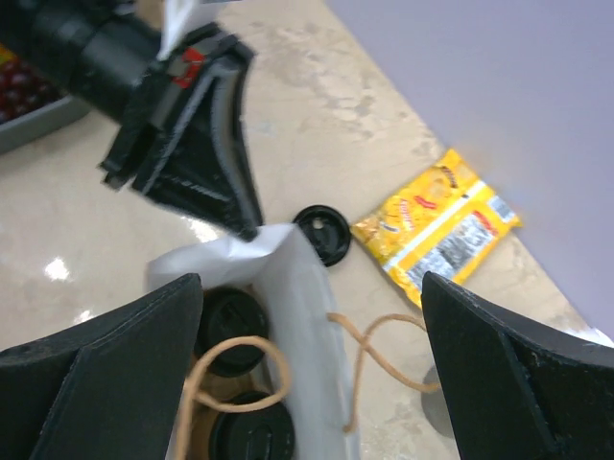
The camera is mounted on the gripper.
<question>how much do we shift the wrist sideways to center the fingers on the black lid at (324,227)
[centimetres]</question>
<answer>Right by 1.6 centimetres</answer>
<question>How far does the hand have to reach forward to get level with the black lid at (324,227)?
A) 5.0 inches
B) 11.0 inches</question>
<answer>B</answer>
